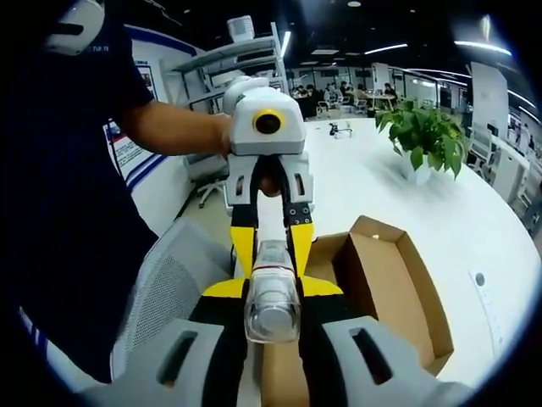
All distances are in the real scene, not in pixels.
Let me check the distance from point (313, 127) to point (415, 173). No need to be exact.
My estimate is 98 cm.
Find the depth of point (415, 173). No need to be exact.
That's 49 cm.
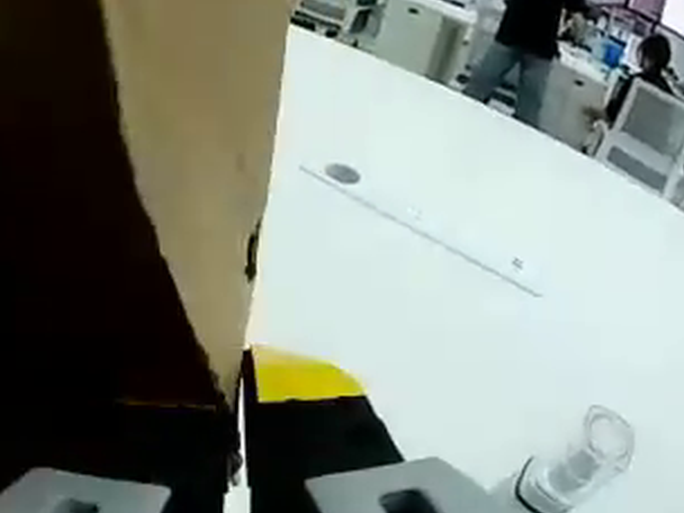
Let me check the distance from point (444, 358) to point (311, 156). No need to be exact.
My estimate is 29 cm.
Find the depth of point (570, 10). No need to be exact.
That's 218 cm.
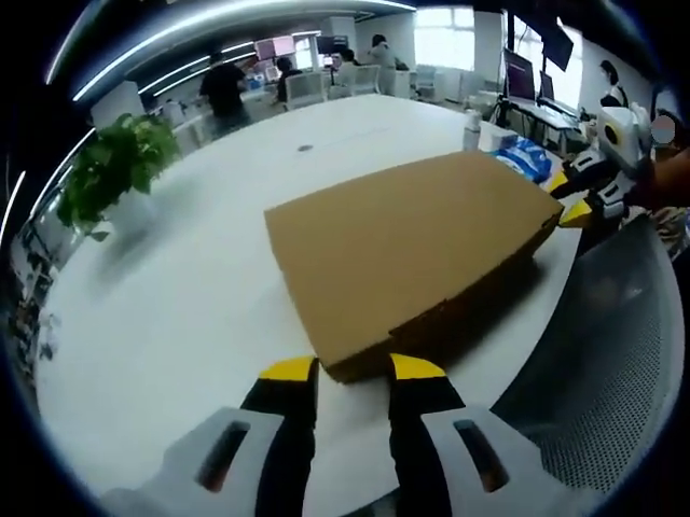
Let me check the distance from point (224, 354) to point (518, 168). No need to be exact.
My estimate is 57 cm.
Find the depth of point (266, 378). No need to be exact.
That's 8 cm.
